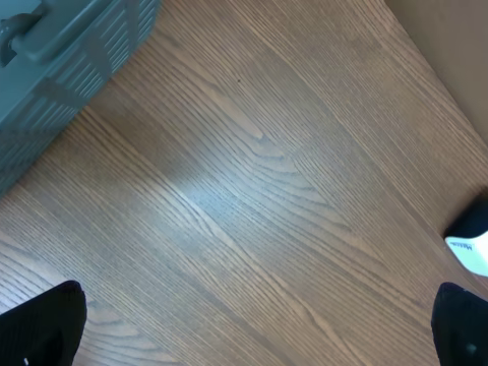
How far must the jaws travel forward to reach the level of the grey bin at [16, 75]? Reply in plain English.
Depth-wise, along the approach, the grey bin at [16, 75] lies in front of the fingers by 4.9 centimeters.

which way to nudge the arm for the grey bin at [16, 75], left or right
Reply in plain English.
In the photo, the grey bin at [16, 75] is found to the left of the gripper.

